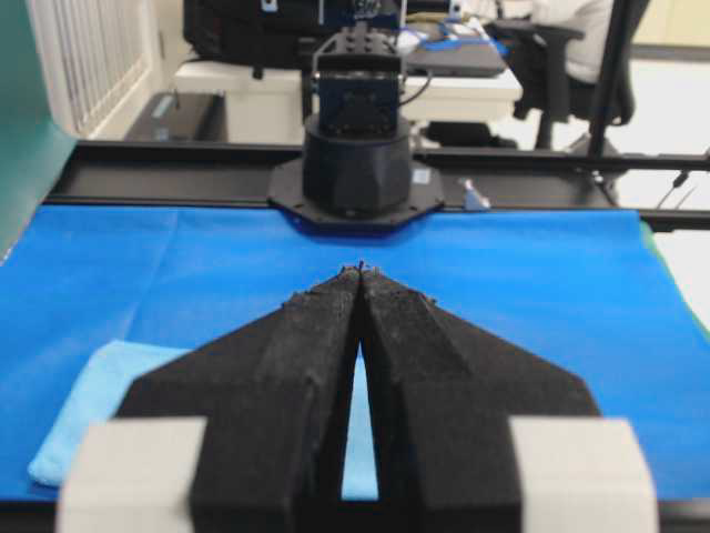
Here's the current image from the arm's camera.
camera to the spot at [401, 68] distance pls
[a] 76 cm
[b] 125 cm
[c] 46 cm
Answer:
a
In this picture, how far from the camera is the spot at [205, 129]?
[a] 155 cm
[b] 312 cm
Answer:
a
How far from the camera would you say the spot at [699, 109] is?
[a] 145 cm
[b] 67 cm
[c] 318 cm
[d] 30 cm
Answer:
c
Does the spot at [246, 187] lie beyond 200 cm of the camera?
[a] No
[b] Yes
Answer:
a
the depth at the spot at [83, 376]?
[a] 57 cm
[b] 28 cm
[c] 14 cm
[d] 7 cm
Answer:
a
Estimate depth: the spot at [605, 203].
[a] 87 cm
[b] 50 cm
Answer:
a
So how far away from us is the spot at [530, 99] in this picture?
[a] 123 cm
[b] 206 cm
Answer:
b
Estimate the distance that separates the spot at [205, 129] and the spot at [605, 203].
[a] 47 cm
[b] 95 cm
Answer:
b
